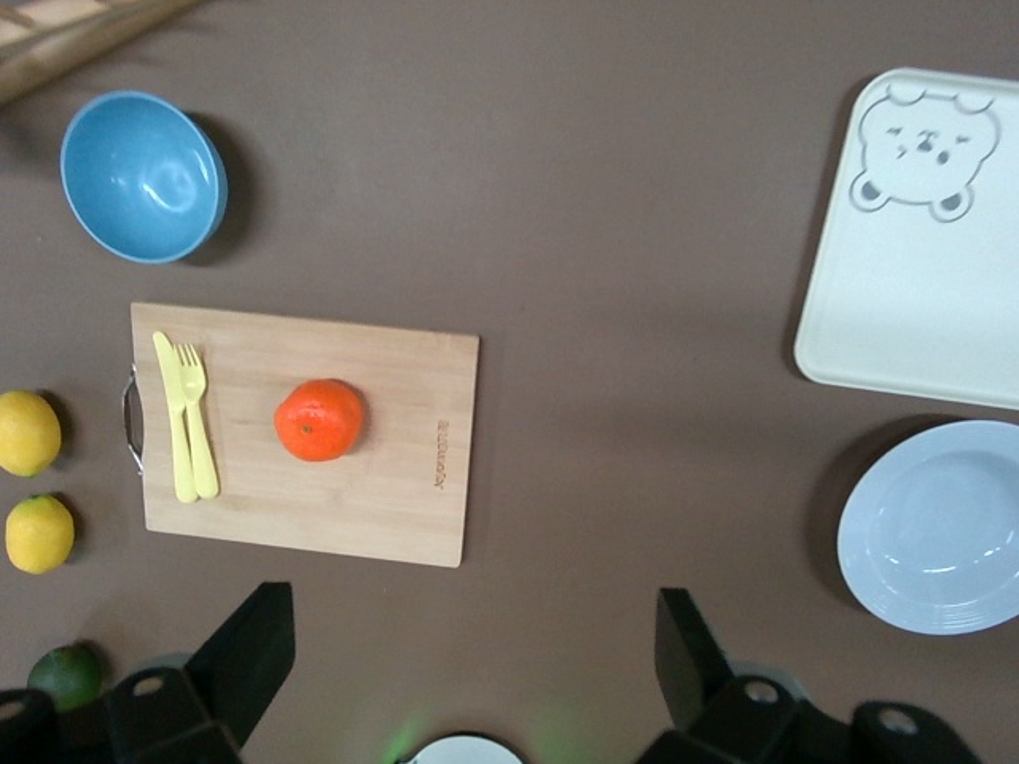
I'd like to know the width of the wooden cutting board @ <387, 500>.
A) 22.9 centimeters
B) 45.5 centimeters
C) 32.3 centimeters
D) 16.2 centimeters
C)

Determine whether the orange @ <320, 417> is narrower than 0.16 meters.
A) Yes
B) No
A)

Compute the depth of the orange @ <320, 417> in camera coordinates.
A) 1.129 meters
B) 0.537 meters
B)

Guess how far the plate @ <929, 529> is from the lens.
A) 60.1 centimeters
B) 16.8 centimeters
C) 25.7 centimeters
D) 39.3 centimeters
A)

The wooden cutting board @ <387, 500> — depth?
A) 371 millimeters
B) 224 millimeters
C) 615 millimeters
C)

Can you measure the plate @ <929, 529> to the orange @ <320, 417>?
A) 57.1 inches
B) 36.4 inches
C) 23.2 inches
C)

